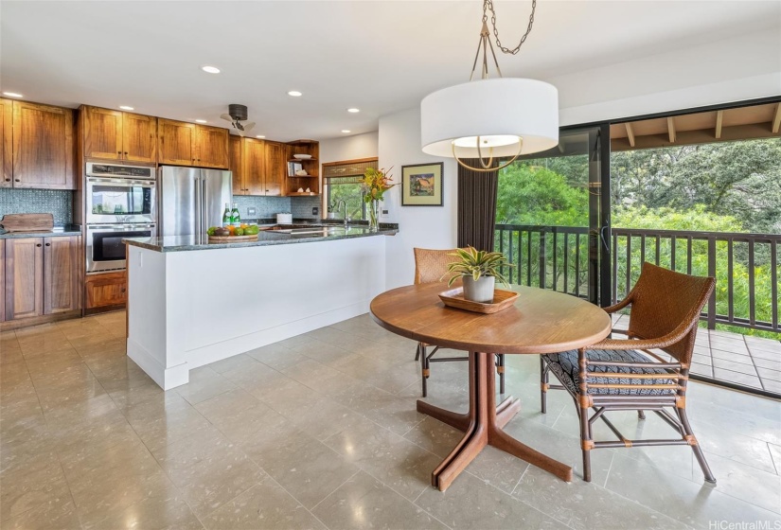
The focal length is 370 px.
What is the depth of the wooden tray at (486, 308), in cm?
187.8
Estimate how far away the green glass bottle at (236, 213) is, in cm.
343.5
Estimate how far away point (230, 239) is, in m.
3.021
